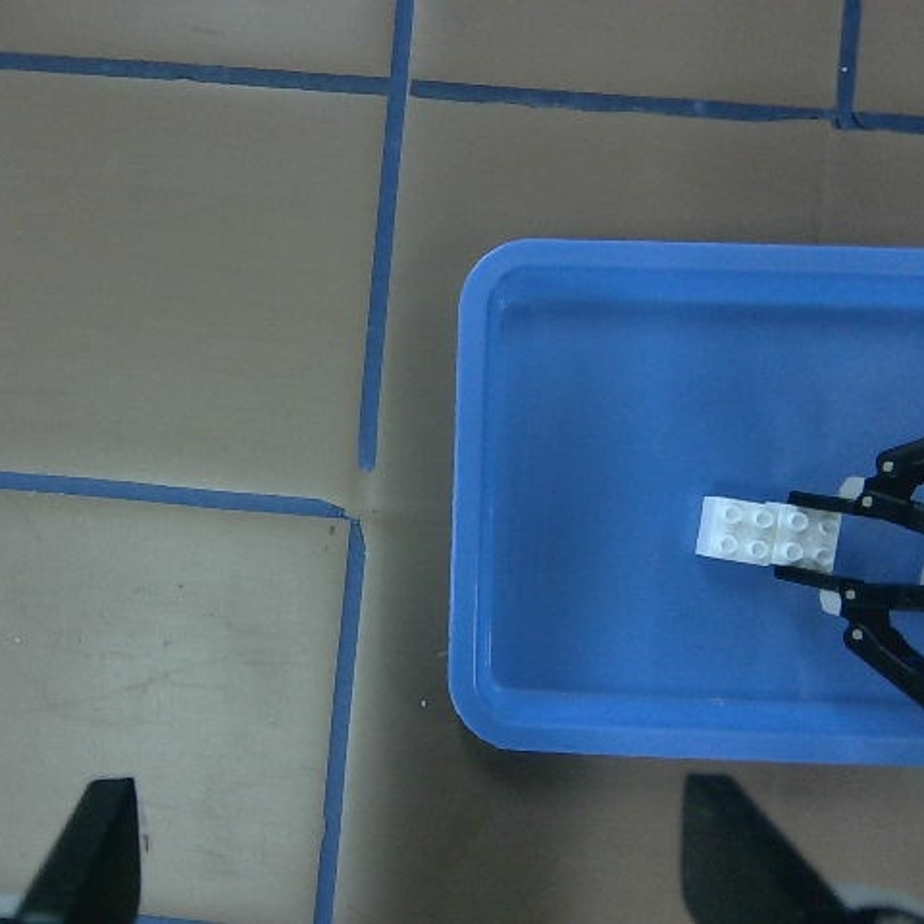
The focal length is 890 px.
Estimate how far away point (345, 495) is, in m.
0.499
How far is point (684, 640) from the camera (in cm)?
48.8
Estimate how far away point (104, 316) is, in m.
0.509
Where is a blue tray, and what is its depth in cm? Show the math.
Pixel: (638, 380)
Opposite edges: (701, 755), (714, 245)
Span in the image = √((714 - 701)² + (755 - 245)²) = 510 px
True span ≈ 26.3 cm
Distance = focal length · true span / span in the image = 890 · 26.3 / 510 = 45.9 cm
